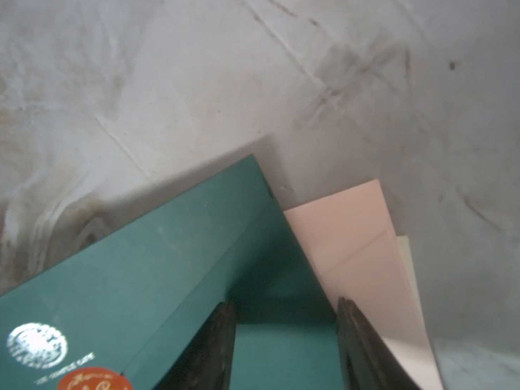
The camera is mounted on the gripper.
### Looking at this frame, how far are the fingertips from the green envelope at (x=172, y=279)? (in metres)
0.048 m

